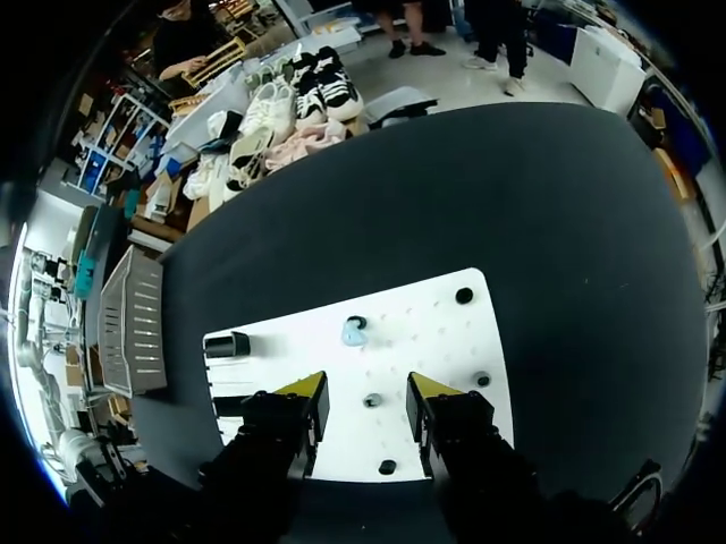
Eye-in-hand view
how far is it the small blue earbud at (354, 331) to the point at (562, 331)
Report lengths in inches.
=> 6.3 inches
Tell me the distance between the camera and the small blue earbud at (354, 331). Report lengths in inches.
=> 5.9 inches
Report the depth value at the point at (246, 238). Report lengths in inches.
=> 9.8 inches
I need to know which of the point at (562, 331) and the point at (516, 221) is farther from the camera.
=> the point at (516, 221)
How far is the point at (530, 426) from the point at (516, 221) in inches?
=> 6.7 inches
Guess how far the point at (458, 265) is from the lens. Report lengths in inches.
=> 6.9 inches
